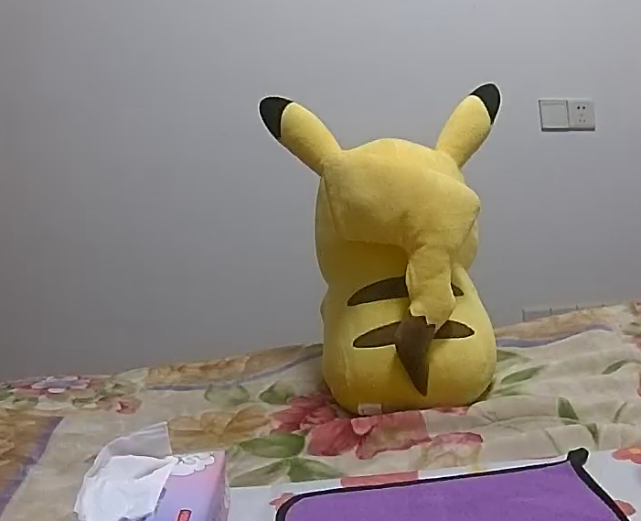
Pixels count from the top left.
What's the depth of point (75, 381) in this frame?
Roughly 109.0 cm.
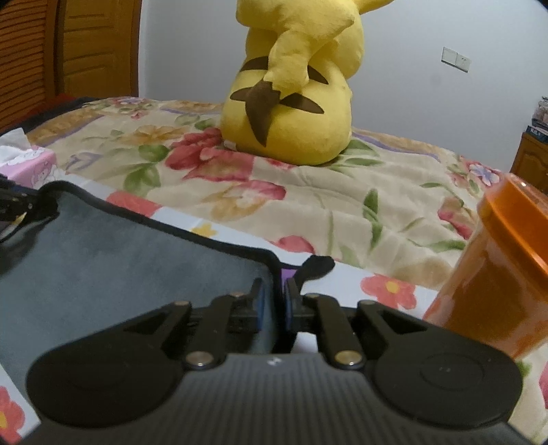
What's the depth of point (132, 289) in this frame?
Roughly 14.8 cm.
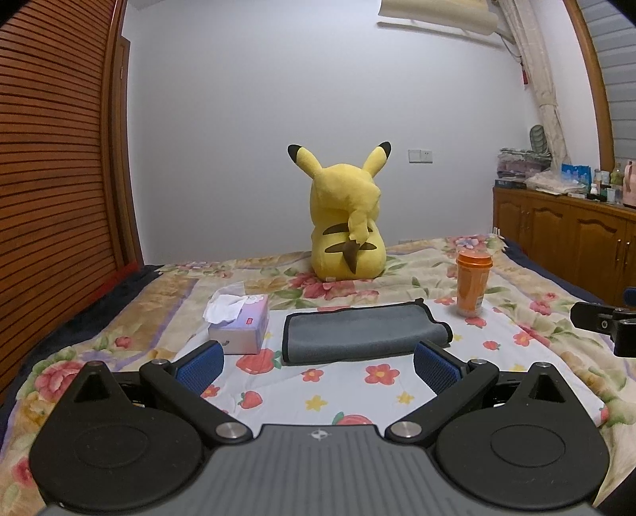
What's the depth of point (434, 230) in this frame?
Roughly 194.4 cm.
